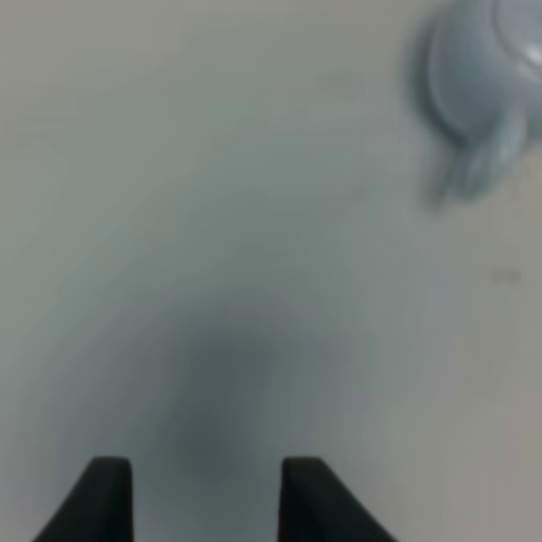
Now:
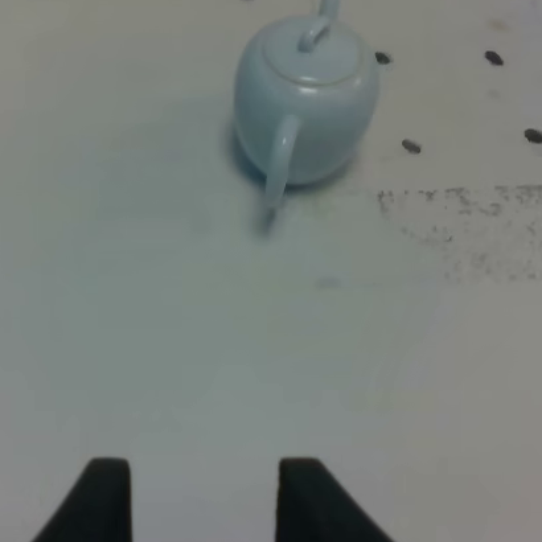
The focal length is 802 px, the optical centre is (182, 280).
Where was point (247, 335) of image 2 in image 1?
[404, 340]
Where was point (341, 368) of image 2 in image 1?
[508, 393]
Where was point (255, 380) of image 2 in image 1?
[407, 397]
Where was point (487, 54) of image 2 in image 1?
out of view
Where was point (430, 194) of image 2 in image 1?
out of view
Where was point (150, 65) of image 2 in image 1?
out of view
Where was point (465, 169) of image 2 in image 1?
out of view
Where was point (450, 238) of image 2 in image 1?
out of view
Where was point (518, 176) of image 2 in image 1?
out of view
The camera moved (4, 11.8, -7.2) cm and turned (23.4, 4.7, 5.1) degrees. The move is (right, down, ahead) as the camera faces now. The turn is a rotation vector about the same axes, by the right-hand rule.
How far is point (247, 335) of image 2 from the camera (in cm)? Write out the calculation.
Match in image 1: (404, 340)
Lens distortion: small
With the camera's turn undone = (404, 340) rotated by (-23.4, -4.7, -5.1) degrees = (376, 675)
Shift in y = 675 - 335 = 340 px
Pixels from centre = 675 - 280 = 395 px
Depth = (focal length × move down - pixels from centre × move ahead) / shift = (802 × 11.8 - 395 × (-7.2)) / 340 = (9463.6 - (-2844)) / 340 = 12307.6 / 340 = 36.2 cm
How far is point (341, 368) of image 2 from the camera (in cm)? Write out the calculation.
Match in image 1: (508, 393)
Lens distortion: small
With the camera's turn undone = (508, 393) rotated by (-23.4, -4.7, -5.1) degrees = (500, 726)
Shift in y = 726 - 368 = 358 px
Pixels from centre = 726 - 280 = 446 px
Depth = (focal length × move down - pixels from centre × move ahead) / shift = (802 × 11.8 - 446 × (-7.2)) / 358 = (9463.6 - (-3211.2)) / 358 = 12674.8 / 358 = 35.4 cm
